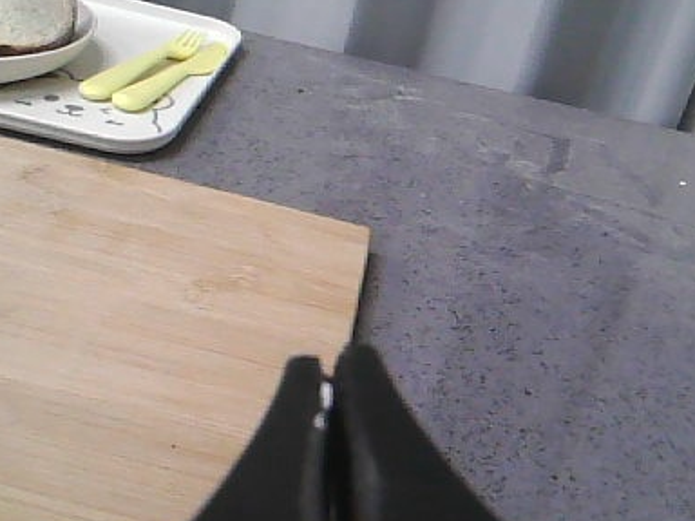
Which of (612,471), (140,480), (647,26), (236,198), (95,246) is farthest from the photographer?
(647,26)

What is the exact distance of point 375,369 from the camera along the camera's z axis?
0.11m

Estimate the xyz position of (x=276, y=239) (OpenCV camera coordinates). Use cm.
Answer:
(-3.5, -1.0, 43.4)

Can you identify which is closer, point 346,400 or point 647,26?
point 346,400

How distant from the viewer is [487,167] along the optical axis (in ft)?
2.02

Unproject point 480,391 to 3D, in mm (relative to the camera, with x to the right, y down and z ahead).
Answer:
(58, 56, 397)

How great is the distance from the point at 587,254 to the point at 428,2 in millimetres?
338

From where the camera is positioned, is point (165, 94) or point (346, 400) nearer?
point (346, 400)

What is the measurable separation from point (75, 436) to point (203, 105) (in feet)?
1.12

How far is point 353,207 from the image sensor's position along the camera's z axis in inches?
20.46

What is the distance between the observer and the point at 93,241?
39.9 centimetres

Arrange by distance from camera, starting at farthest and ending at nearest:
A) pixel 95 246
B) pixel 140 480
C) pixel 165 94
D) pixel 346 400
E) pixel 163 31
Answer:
pixel 163 31 → pixel 165 94 → pixel 95 246 → pixel 140 480 → pixel 346 400

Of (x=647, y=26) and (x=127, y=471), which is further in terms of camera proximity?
(x=647, y=26)

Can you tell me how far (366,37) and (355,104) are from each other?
14.2cm

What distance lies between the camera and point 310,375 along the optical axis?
0.348 ft

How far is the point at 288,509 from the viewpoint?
3.12 inches

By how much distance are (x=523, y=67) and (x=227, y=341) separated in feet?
1.64

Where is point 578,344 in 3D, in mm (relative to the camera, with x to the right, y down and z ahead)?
(112, 40, 445)

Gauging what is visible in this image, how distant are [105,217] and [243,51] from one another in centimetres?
33.2

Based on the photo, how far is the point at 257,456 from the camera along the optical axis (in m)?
0.09

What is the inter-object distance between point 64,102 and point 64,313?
23.8 centimetres

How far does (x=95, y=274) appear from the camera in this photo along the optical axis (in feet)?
1.24

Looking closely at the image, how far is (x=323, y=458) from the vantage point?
0.09m
